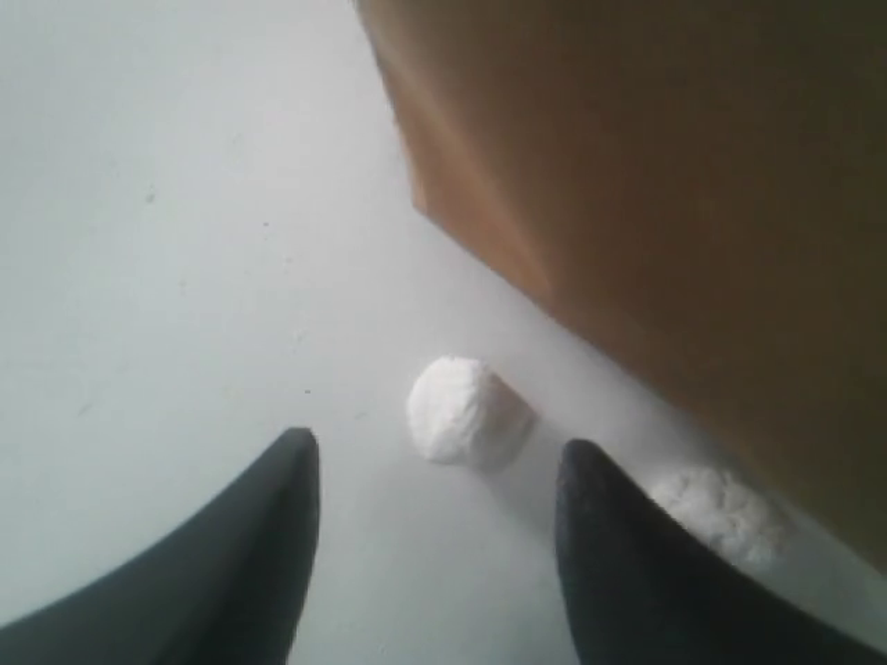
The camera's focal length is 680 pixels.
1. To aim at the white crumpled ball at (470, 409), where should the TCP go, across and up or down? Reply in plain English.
The alignment correction needed for the white crumpled ball at (470, 409) in the gripper's own frame is 0.006 m to the right and 0.009 m up.
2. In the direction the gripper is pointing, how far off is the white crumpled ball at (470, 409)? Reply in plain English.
Measured along the approach axis, the fingertips are short of the white crumpled ball at (470, 409) by 0.010 m.
